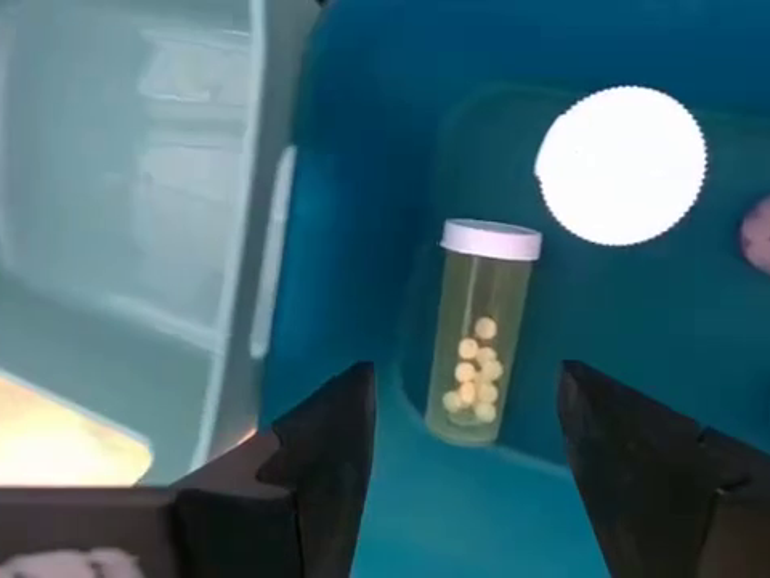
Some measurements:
Operator: How much approach distance remains between the fingertips and the slim bottle near (x=477, y=328)?
Robot: Approx. 3.7 centimeters.
Operator: Is the slim bottle near (x=477, y=328) within 2 centimeters of the gripper's line of approach?
Robot: Yes.
